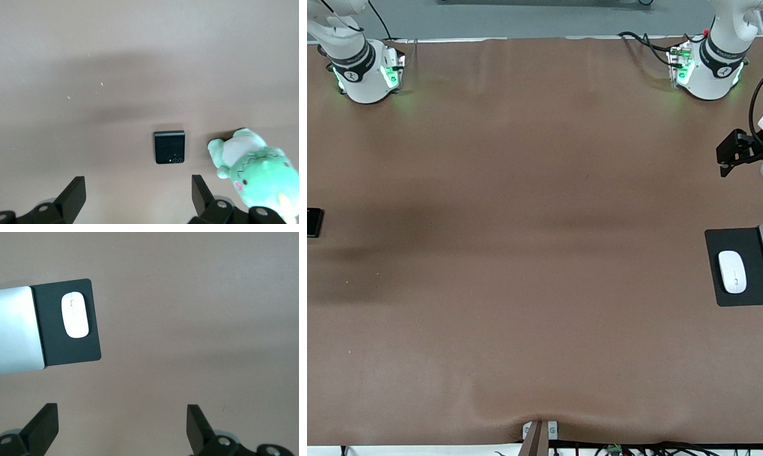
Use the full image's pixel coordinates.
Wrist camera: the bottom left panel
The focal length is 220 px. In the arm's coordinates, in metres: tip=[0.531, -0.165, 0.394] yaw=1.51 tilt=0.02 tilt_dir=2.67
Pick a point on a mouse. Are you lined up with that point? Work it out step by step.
Mouse: at (76, 314)
Where the gripper would land: (131, 345)
Error right in the image: about -0.133 m
Error up in the image: about 0.082 m
Image right, in the arm's axes = (cos(yaw), sin(yaw)) = (cos(1.51), sin(1.51)) = (0.061, 0.998)
Image up, in the arm's axes = (-sin(yaw), cos(yaw)) = (-0.998, 0.061)
Move = error right * image right + error up * image up = -0.133 * (0.061, 0.998) + 0.082 * (-0.998, 0.061) = (-0.090, -0.128) m
New position = tip + move = (0.531, -0.165) + (-0.090, -0.128) = (0.441, -0.293) m
Length of the move = sqrt((-0.090)^2 + (-0.128)^2) = 0.156 m
Lined up (within 0.02 m)? 0.156 >= 0.02, so no
